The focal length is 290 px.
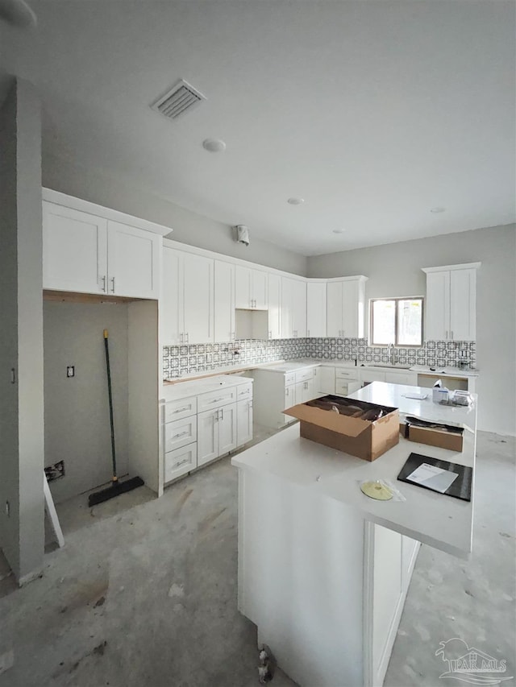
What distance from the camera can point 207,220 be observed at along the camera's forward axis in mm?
3895

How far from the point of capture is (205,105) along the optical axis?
189 cm

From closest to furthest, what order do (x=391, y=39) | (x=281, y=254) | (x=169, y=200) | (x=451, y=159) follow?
(x=391, y=39)
(x=451, y=159)
(x=169, y=200)
(x=281, y=254)

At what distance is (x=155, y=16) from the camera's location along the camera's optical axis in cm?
137

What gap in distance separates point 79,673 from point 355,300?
16.9ft

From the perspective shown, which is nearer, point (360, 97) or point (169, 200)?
point (360, 97)

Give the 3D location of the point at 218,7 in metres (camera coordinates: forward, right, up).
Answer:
(1.33, -0.18, 1.54)

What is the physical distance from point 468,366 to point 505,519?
254 centimetres

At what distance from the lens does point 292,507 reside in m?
1.25

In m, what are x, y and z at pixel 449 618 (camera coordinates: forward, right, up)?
(1.56, 1.03, -1.48)

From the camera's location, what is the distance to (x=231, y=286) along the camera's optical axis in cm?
385

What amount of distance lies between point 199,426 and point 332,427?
1.93 m

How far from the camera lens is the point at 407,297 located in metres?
4.95

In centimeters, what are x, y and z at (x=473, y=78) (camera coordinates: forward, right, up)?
(171, 127, 157)

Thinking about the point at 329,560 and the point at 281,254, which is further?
the point at 281,254

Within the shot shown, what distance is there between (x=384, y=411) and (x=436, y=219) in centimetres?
360

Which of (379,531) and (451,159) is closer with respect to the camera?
(379,531)

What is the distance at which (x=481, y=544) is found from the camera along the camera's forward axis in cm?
211

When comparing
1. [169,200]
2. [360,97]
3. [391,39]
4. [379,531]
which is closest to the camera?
[379,531]

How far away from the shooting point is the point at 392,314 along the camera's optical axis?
5172 millimetres

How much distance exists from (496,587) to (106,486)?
309 centimetres

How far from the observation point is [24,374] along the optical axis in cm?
176

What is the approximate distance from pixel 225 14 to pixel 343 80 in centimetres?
75
